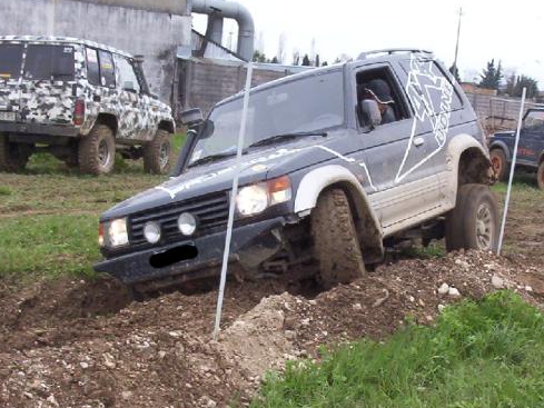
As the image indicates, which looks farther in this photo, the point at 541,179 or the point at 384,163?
the point at 541,179

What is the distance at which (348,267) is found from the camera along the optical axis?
255 inches

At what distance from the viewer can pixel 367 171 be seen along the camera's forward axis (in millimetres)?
7031

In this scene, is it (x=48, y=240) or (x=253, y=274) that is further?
(x=48, y=240)

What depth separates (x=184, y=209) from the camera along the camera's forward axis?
632 centimetres

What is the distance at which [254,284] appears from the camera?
6.41 m

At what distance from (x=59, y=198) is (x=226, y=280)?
642cm

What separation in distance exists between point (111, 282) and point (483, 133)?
399 centimetres

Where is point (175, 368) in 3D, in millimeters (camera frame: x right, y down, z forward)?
(-501, 853, 4657)

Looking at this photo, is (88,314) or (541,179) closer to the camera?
(88,314)

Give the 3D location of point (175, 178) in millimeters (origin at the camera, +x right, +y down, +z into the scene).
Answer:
(-764, -200, 7204)

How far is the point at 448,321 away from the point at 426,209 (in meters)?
2.26

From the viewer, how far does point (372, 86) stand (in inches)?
308

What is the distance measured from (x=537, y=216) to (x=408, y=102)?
702 cm

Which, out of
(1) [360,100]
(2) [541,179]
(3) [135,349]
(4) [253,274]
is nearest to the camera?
(3) [135,349]

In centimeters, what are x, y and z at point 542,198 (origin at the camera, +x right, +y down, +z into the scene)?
(525, -11, 1720)

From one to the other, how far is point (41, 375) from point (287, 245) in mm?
2451

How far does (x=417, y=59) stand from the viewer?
8665mm

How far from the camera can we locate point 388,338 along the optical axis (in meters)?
5.62

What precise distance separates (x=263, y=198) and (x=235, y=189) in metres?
0.66

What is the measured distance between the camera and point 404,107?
796 cm

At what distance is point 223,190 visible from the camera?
20.3 feet

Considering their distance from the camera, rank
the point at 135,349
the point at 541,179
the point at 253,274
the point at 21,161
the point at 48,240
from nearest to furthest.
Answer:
the point at 135,349, the point at 253,274, the point at 48,240, the point at 21,161, the point at 541,179
